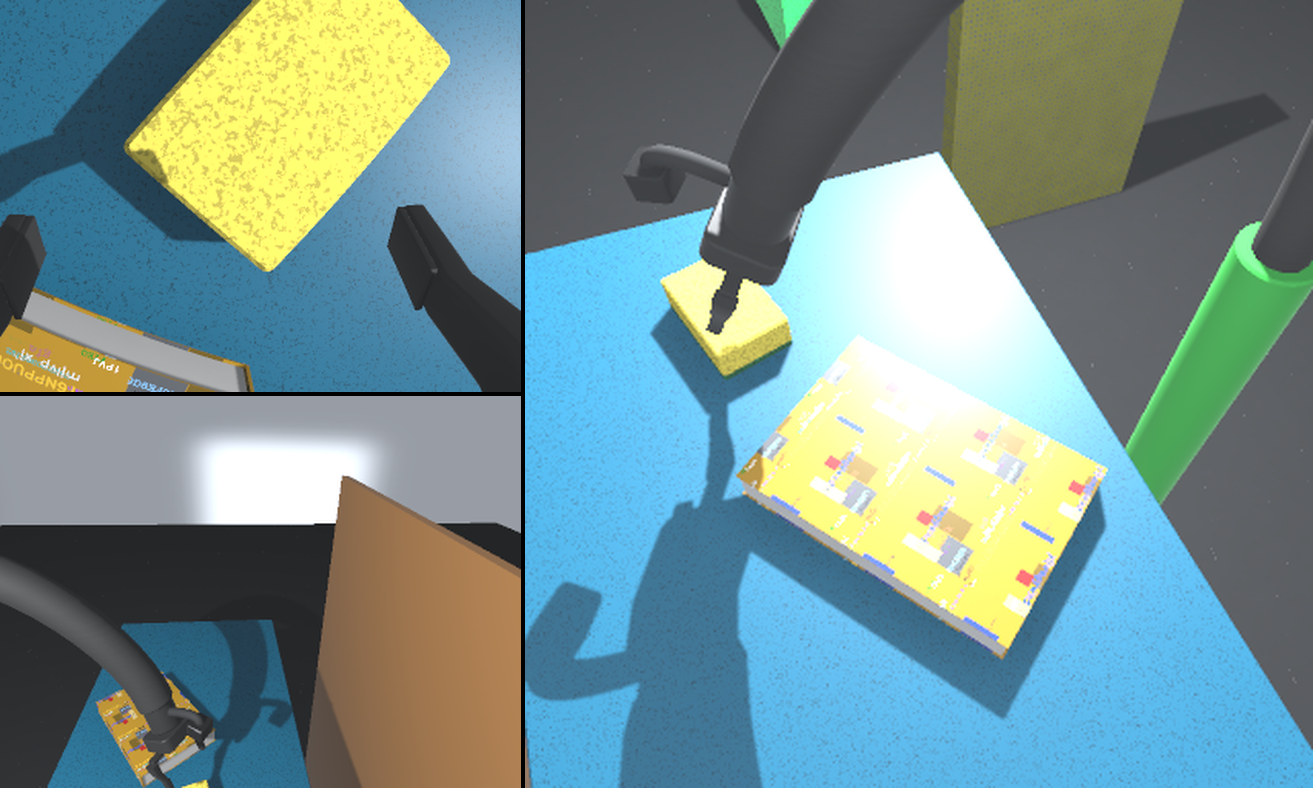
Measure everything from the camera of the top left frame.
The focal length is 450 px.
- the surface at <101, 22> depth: 17.6 cm
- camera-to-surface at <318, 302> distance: 21.5 cm
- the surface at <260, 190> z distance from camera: 16.2 cm
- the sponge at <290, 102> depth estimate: 15.7 cm
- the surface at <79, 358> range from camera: 17.2 cm
